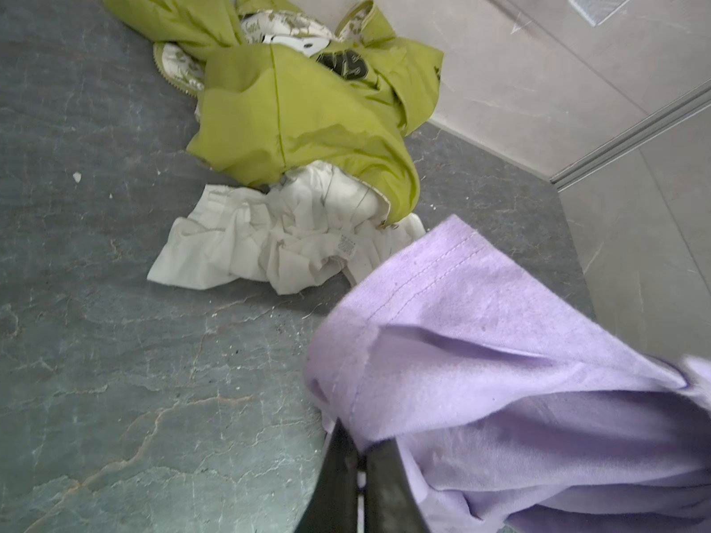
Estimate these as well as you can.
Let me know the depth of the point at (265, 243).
Roughly 13.6 inches

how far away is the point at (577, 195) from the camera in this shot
Roughly 32.3 inches

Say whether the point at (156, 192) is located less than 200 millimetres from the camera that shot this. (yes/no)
No

